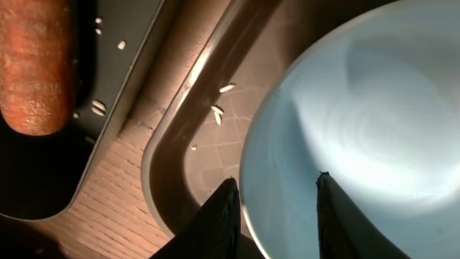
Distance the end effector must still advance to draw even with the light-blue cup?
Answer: 3.9 cm.
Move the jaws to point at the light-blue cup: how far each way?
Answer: 6.0 cm to the right, 1.4 cm up.
